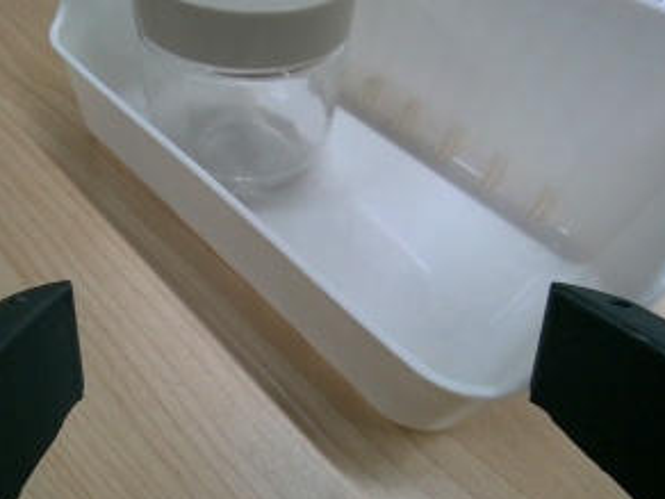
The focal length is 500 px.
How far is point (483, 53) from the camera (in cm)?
20.7
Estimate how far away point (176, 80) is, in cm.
17.0
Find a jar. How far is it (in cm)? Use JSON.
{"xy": [242, 87], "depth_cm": 16.4}
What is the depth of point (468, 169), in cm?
23.4
